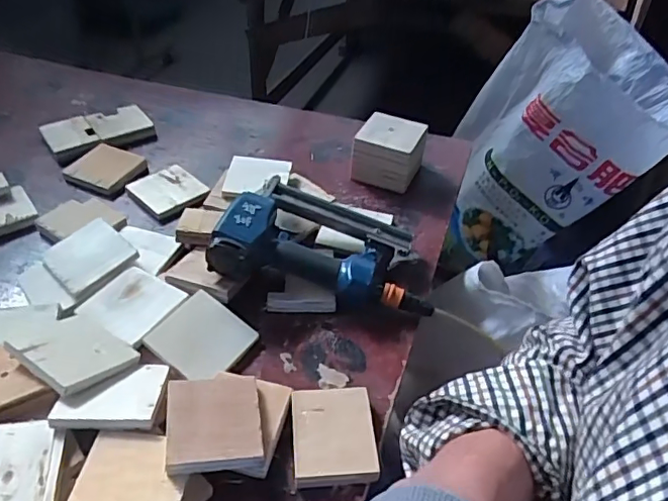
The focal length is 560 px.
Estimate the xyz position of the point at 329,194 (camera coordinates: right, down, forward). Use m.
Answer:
(-0.006, -0.083, 0.826)

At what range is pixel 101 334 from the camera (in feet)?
1.92

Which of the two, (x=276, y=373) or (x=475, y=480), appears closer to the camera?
(x=475, y=480)

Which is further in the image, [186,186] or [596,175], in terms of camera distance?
[596,175]

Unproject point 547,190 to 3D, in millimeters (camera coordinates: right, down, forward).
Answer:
(467, -132, 1240)

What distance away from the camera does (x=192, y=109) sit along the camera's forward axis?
0.96 m

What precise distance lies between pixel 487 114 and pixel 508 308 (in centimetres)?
78.4

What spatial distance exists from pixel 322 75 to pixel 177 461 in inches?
95.22

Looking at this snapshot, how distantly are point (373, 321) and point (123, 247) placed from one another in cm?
31.3

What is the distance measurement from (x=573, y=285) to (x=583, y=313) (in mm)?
20

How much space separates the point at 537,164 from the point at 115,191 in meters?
0.87

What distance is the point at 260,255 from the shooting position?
0.64 metres

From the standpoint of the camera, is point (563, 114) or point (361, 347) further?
point (563, 114)

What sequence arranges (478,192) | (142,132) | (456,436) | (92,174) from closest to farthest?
(456,436), (92,174), (142,132), (478,192)

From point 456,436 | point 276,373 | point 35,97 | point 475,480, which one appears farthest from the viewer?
point 35,97

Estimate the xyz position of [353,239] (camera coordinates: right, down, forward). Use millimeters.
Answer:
(24, -14, 719)

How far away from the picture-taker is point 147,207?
777mm

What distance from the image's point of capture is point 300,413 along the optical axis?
54.5 centimetres

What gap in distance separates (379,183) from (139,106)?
0.43m

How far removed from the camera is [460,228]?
1.39m

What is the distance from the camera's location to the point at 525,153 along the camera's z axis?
48.62 inches

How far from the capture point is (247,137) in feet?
3.06

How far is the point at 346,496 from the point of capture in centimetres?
50.8
